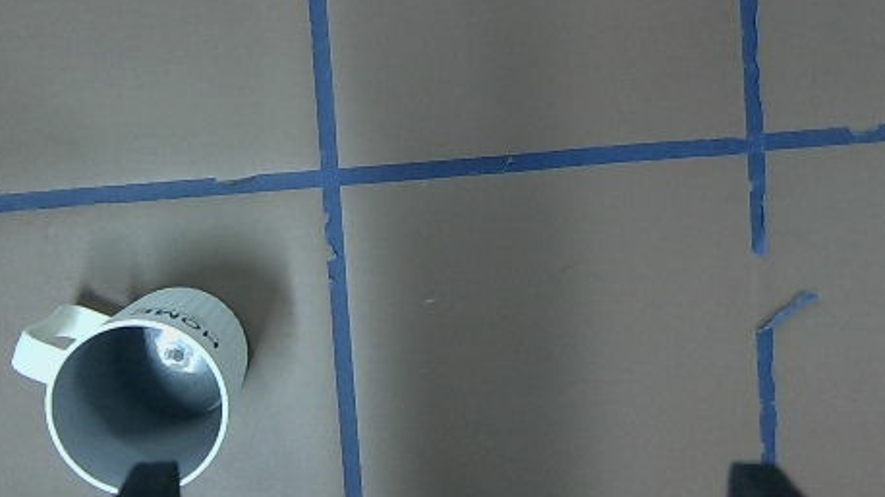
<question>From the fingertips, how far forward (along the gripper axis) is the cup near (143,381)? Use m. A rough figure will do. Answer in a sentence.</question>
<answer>Along where the gripper points, the separation between its tips and the cup near (143,381) is 0.33 metres.</answer>
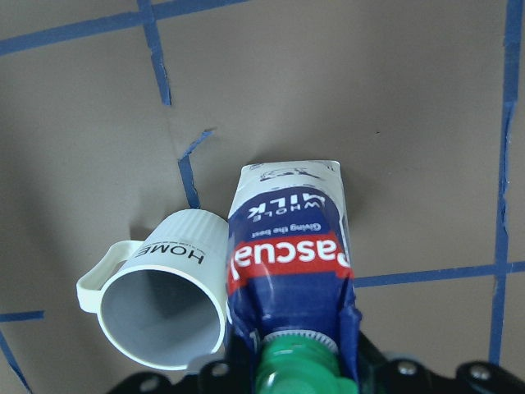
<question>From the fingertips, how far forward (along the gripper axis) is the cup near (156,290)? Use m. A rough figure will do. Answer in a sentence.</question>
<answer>Along where the gripper points, the separation between its tips and the cup near (156,290) is 0.14 metres.</answer>
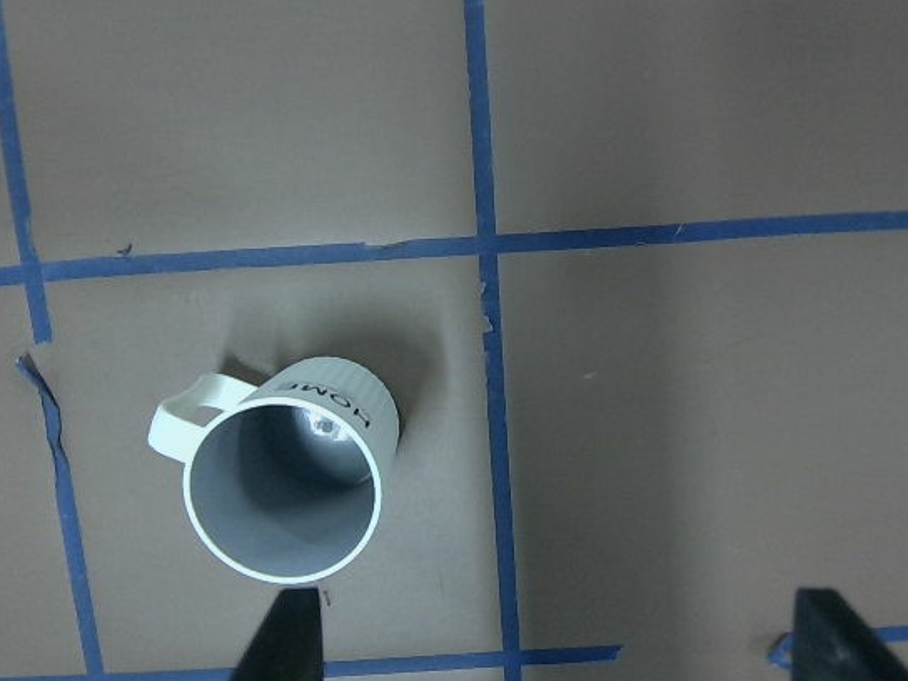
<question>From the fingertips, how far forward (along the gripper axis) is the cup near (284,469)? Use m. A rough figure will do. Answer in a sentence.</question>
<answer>Along where the gripper points, the separation between its tips and the cup near (284,469) is 0.25 metres.</answer>
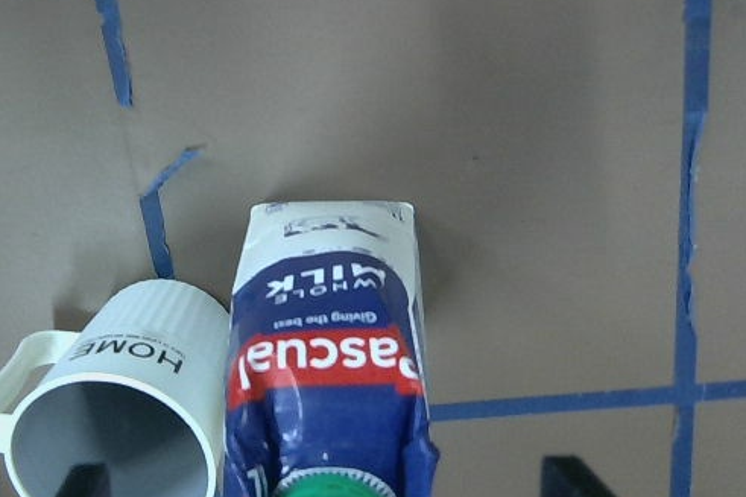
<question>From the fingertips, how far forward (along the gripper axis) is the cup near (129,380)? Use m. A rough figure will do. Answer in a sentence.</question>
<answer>Along where the gripper points, the separation between its tips and the cup near (129,380) is 0.12 metres.</answer>
